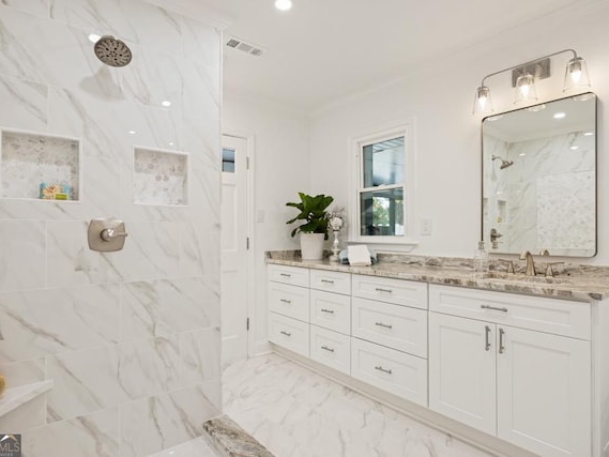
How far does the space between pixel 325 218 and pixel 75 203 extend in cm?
225

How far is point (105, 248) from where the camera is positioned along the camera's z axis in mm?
1673

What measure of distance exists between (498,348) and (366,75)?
2.33m

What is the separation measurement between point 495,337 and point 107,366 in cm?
196

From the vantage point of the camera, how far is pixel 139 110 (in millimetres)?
1799

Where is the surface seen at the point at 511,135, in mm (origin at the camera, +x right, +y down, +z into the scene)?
(1397, -631, 2410)

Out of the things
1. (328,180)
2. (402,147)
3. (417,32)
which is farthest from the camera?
(328,180)

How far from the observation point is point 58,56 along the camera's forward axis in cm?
157

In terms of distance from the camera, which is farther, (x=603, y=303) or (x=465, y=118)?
(x=465, y=118)

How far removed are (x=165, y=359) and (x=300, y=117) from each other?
9.41 feet

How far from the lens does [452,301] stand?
2033mm

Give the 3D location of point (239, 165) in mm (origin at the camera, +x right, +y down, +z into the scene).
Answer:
(-640, -617, 3396)

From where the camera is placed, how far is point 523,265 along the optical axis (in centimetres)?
232

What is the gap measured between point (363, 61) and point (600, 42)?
1.46 meters

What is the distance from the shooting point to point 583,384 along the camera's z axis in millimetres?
1576

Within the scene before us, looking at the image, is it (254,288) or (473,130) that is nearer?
(473,130)

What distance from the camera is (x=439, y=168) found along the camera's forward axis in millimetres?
2809

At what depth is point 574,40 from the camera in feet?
7.07

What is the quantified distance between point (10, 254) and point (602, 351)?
8.56 feet

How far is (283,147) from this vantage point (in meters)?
3.71

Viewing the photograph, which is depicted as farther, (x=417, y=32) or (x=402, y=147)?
(x=402, y=147)

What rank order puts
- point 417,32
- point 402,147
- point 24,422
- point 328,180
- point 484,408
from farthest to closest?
point 328,180
point 402,147
point 417,32
point 484,408
point 24,422

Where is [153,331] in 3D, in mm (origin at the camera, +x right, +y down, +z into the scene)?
(-799, 543, 1829)
